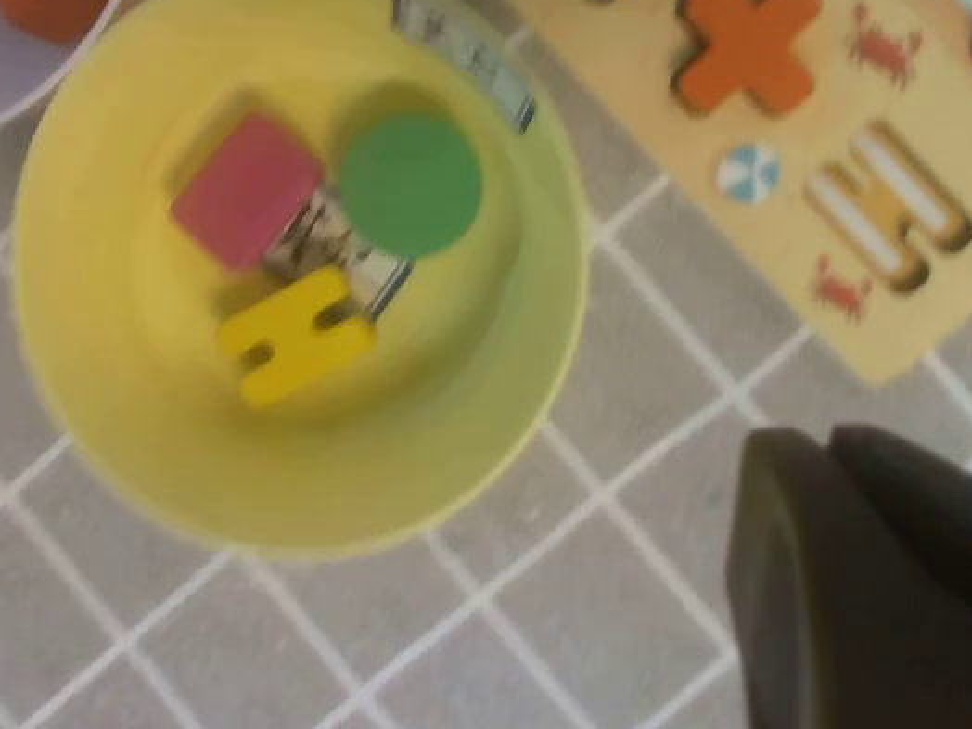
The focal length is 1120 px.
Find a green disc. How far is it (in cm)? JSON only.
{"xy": [412, 184], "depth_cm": 26.1}
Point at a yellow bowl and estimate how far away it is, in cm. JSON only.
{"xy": [104, 305], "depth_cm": 26.3}
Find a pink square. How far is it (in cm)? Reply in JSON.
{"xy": [247, 191], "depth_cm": 26.5}
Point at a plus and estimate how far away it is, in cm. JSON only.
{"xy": [748, 38], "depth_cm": 25.2}
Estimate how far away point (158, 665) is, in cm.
28.9
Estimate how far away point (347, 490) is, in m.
0.252
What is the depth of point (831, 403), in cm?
26.5
